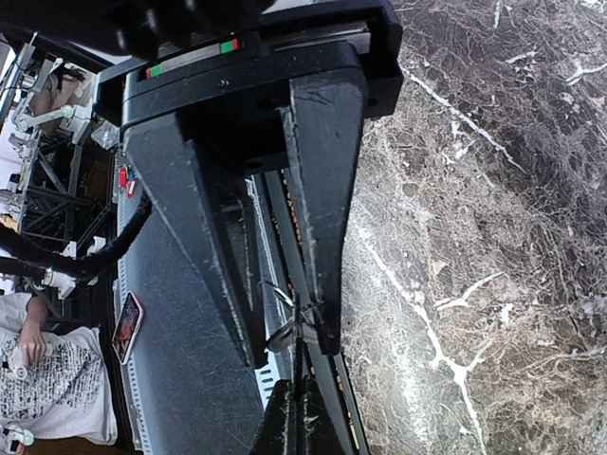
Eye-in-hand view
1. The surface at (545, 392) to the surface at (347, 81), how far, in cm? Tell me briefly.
The distance from the surface at (545, 392) to the surface at (347, 81) is 29.8 centimeters.
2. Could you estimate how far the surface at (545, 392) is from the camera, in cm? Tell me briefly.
Relative to the camera, the surface at (545, 392) sits at a depth of 19.8 centimeters.
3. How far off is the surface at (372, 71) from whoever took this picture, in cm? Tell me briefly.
The estimated depth of the surface at (372, 71) from the camera is 10.2 centimeters.
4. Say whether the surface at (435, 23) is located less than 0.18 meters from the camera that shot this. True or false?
False
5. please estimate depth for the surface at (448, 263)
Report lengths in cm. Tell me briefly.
From where the picture was taken, the surface at (448, 263) is about 28.1 centimeters away.
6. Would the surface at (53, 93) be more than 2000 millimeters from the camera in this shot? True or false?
False
